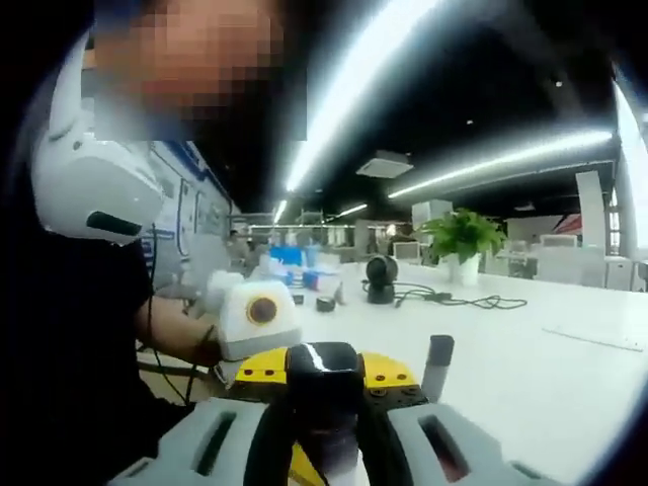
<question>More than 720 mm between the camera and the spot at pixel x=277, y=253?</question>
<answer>yes</answer>
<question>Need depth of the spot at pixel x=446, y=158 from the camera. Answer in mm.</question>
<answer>3201 mm</answer>
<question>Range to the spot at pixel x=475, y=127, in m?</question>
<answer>2.132 m</answer>
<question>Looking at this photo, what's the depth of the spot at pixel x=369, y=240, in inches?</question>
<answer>205.0 in</answer>
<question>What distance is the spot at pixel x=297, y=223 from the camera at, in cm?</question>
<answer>529.7 cm</answer>
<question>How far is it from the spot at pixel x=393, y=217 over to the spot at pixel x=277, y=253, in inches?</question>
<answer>164.6 in</answer>
